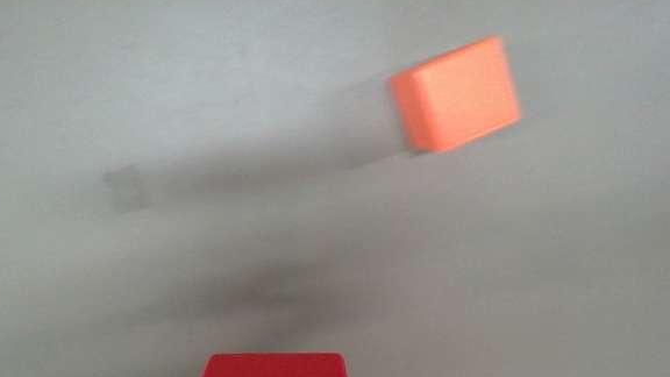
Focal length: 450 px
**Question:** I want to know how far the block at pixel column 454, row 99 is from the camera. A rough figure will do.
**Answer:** approx. 25 centimetres

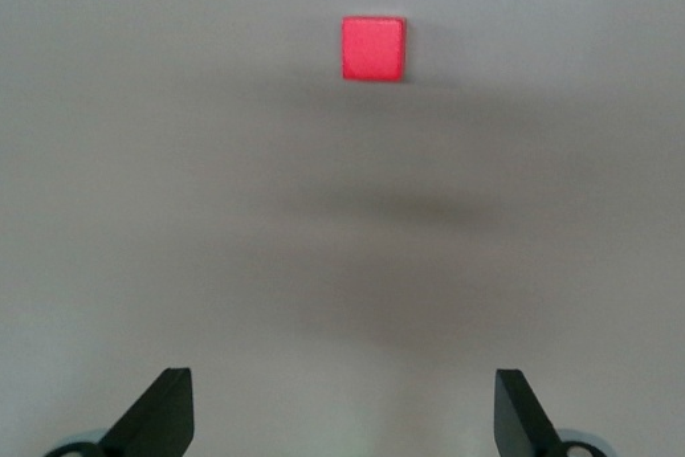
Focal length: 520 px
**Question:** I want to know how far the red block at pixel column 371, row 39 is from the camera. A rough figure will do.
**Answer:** approx. 41 centimetres

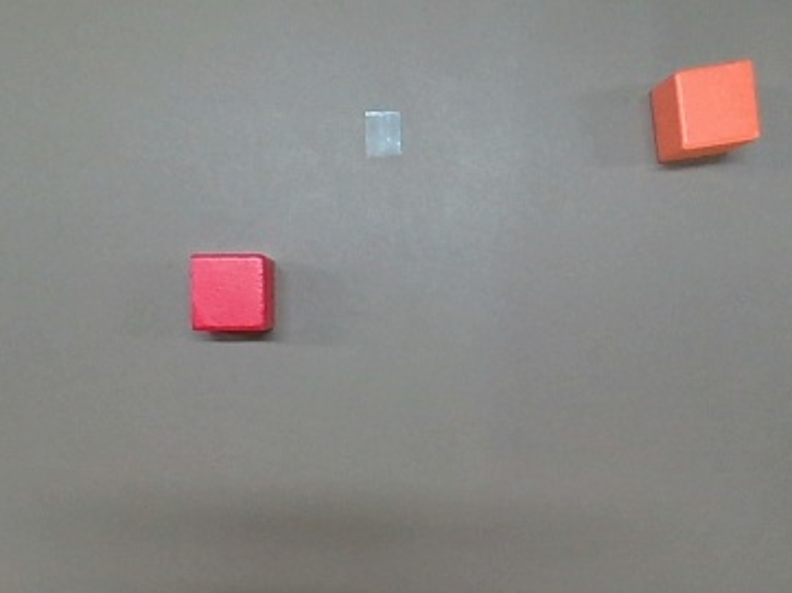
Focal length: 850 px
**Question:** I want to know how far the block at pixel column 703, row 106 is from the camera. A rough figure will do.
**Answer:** approx. 53 centimetres

